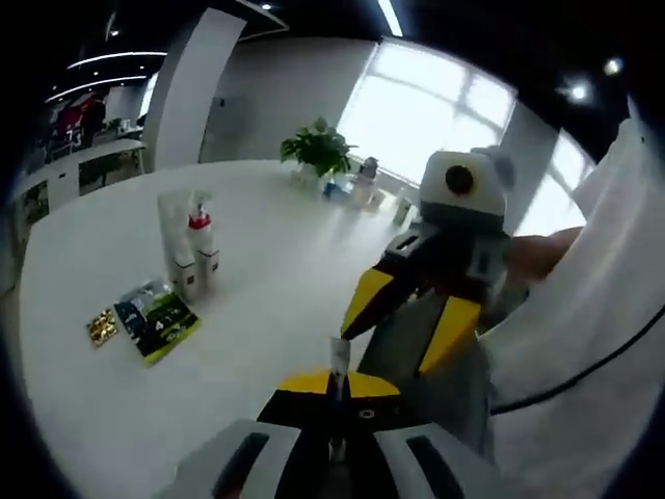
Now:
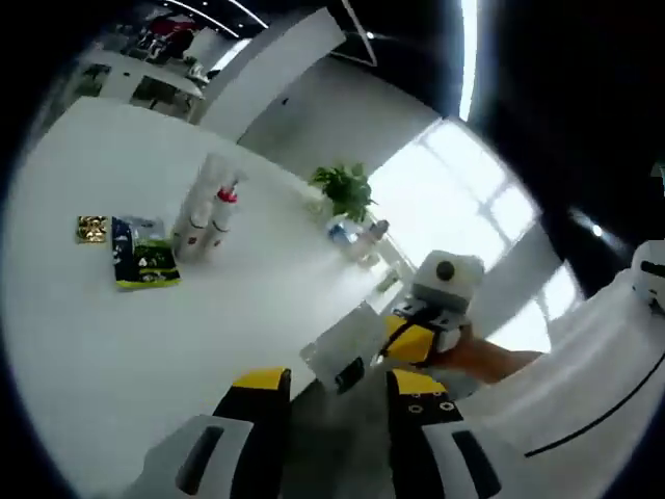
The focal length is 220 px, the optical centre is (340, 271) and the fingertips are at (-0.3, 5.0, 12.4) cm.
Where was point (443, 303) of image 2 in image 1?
[468, 224]
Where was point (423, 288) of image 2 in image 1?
[434, 206]
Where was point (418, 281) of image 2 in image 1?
[425, 198]
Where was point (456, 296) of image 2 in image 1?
[485, 213]
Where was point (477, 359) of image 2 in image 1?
[521, 261]
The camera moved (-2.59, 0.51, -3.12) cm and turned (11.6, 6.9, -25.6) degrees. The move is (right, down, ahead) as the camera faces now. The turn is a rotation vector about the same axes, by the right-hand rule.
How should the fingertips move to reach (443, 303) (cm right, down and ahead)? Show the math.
Match in image 1: (468, 224)
Lens distortion: too large to triangulate
Depth ≈ 23.5 cm
Right of the camera ≈ 11.9 cm
Down from the camera ≈ 3.7 cm
Offset = (right, down, depth) - fingertips = (11.9, 3.7, 23.5) - (-0.3, 5.0, 12.4) = (12.2, -1.3, 11.1) cm
Between the fingers? no
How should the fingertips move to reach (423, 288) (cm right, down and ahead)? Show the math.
Match in image 1: (434, 206)
Lens distortion: too large to triangulate
Depth ≈ 24.9 cm
Right of the camera ≈ 9.9 cm
Down from the camera ≈ 2.0 cm
Offset = (right, down, depth) - fingertips = (9.9, 2.0, 24.9) - (-0.3, 5.0, 12.4) = (10.2, -3.0, 12.5) cm
Between the fingers? no
